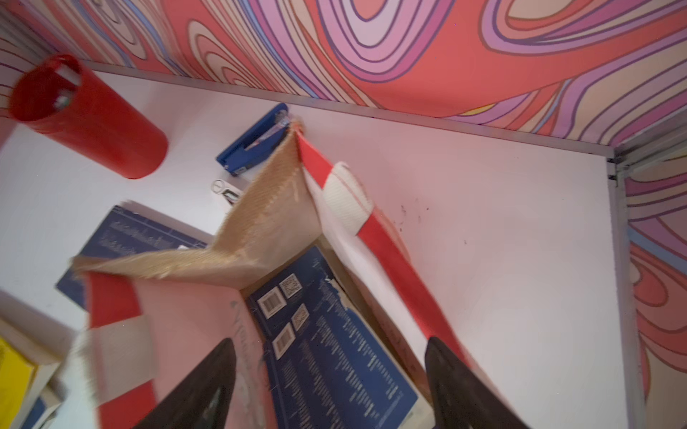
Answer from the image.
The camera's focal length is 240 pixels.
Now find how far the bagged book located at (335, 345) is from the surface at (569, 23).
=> Estimated: 44.4 centimeters.
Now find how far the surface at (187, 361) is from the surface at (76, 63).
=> Estimated: 42.3 centimeters.
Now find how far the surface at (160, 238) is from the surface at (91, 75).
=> Estimated: 23.2 centimeters.
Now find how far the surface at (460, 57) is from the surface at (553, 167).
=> Estimated: 23.2 centimeters.
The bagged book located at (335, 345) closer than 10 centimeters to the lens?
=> no
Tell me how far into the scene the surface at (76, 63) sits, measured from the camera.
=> About 33.9 centimeters.
